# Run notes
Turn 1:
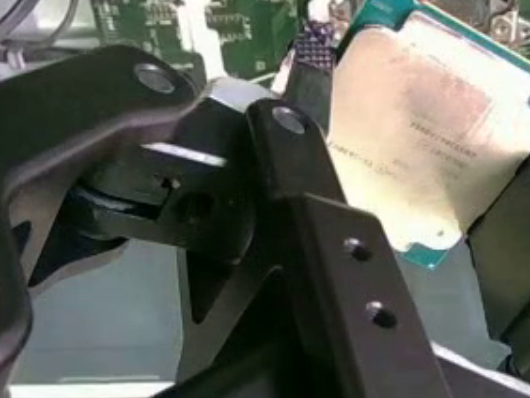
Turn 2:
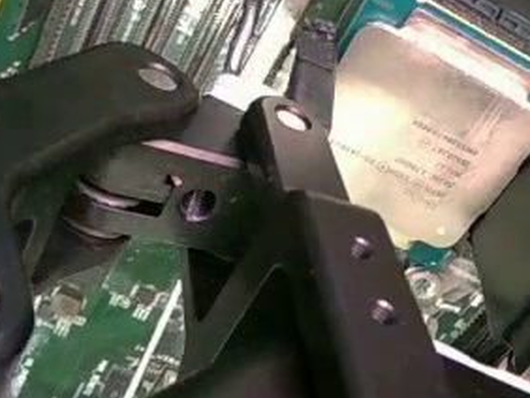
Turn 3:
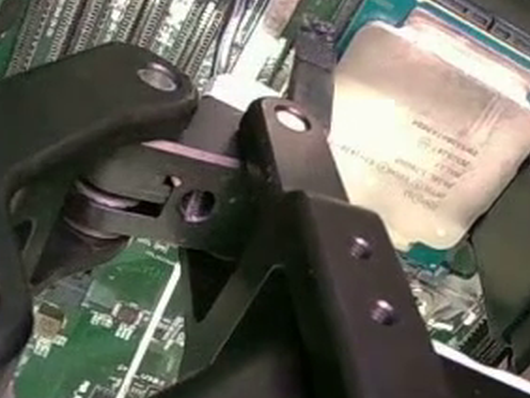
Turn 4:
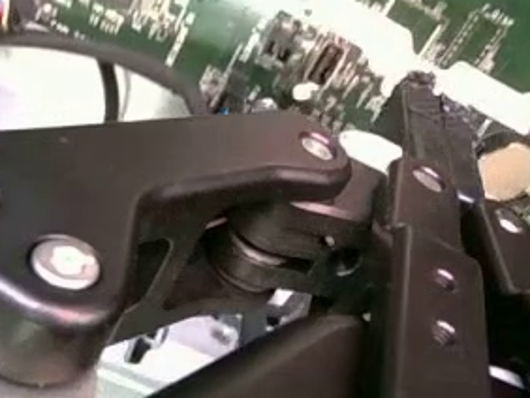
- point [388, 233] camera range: 4.0 in
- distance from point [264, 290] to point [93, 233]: 1.6 in
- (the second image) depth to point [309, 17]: 5.8 in
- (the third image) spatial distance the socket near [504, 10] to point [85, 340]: 5.2 in
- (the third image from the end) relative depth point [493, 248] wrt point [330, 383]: 2.9 in
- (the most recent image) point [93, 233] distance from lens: 3.1 in
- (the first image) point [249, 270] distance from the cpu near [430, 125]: 2.4 in
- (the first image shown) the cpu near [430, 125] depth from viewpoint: 5.6 in
